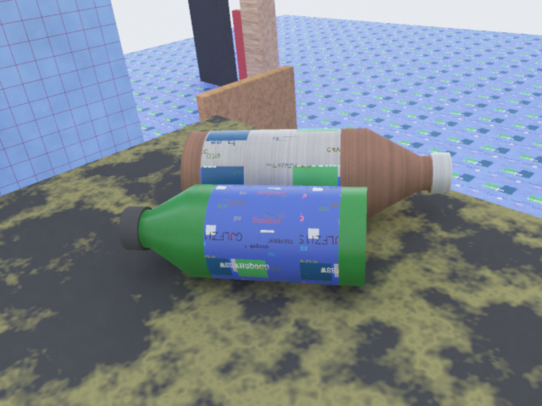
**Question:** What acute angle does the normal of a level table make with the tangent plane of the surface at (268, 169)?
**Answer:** 33°

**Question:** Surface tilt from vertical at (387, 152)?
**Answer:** 50°

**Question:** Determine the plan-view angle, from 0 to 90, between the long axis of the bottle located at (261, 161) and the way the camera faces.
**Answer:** 79°

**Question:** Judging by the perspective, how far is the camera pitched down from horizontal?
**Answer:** 30°

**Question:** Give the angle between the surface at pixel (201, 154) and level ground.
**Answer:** 37°

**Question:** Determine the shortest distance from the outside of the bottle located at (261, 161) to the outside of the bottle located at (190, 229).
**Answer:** 9 mm

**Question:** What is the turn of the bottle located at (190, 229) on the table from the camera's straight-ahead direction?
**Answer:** 77°

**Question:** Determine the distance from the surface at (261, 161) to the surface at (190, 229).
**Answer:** 81 mm

